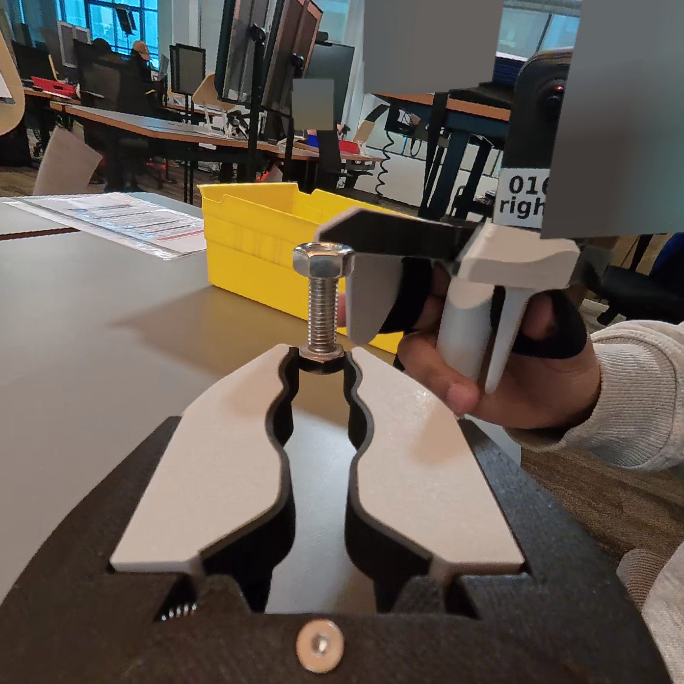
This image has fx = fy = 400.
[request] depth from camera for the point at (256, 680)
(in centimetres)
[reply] 4.3 cm.
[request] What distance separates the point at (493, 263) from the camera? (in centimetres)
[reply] It's about 11.5 cm away.
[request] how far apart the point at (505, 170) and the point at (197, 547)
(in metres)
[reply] Best guess: 0.238 m.
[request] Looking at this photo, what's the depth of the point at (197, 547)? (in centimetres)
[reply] Roughly 6.2 cm from the viewpoint.
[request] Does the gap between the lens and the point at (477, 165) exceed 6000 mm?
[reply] Nope
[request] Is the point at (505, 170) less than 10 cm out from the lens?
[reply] Nope
